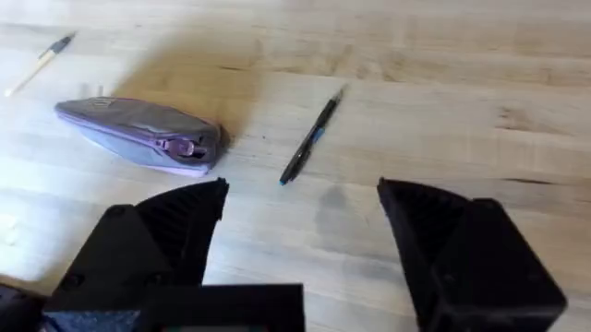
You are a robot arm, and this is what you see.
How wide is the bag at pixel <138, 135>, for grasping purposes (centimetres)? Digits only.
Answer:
8.3
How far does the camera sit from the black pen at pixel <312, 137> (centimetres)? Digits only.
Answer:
44.7
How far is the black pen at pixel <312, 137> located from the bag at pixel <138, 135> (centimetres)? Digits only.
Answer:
21.3
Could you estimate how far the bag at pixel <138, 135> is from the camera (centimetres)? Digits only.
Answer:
40.2
